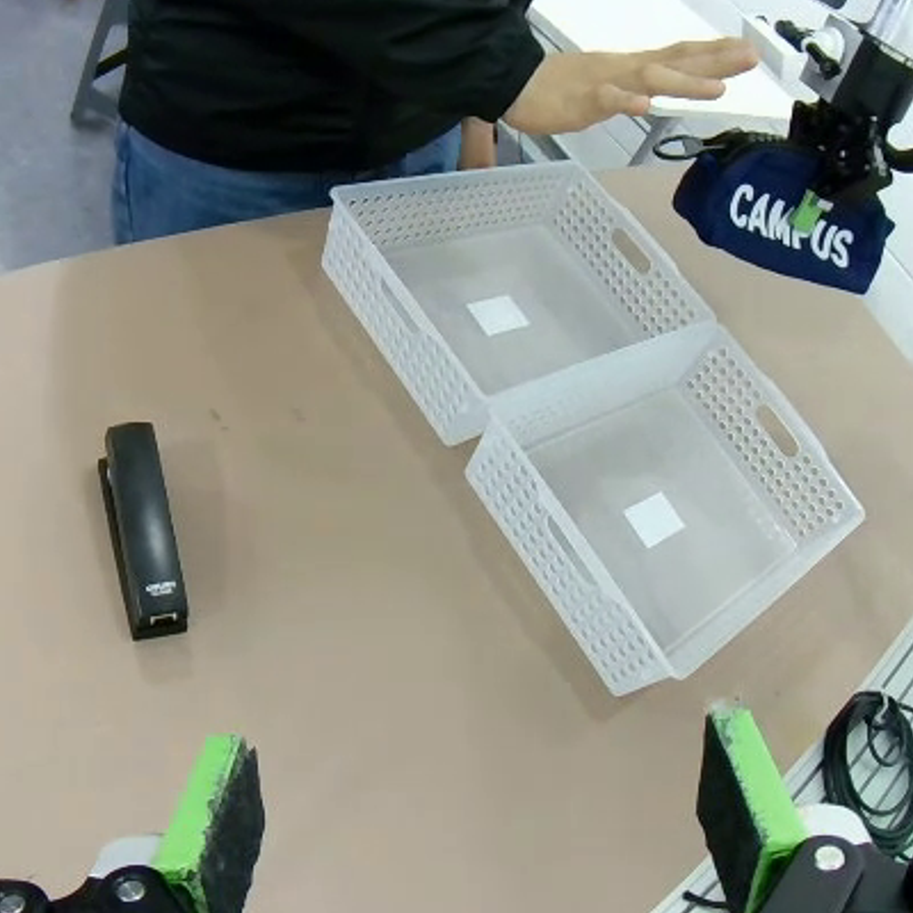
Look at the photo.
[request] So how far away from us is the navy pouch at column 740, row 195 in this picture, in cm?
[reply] The camera is 54.7 cm from the navy pouch at column 740, row 195.
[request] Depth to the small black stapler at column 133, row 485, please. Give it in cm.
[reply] I'd say 42.7 cm.
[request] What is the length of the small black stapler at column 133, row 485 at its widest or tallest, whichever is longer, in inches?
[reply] Estimated 4.6 in.
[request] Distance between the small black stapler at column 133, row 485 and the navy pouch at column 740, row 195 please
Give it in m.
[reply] Just about 0.459 m.
